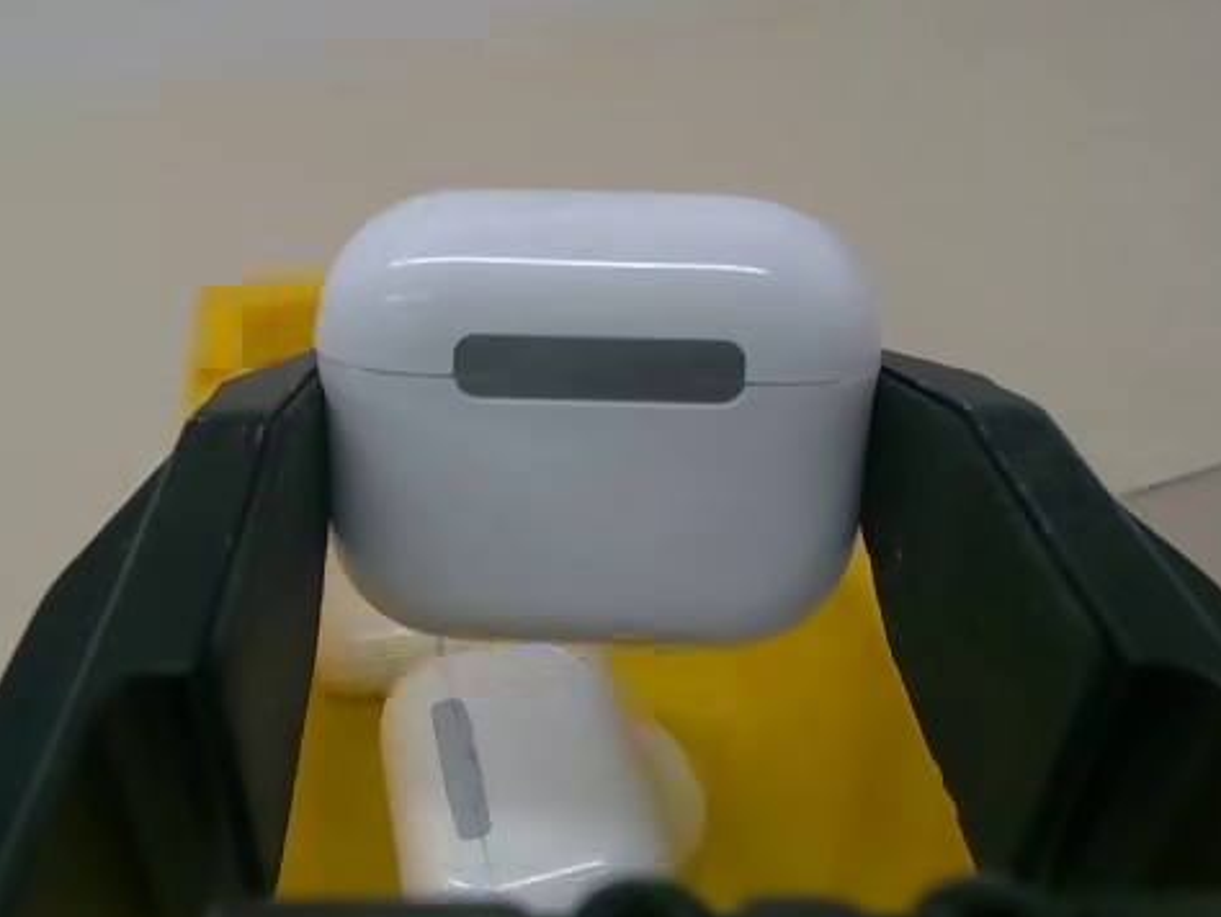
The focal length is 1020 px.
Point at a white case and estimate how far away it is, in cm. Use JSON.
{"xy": [601, 397], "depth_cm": 8.5}
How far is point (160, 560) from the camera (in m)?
0.065
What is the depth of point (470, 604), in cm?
9.2
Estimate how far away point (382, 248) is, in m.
0.086
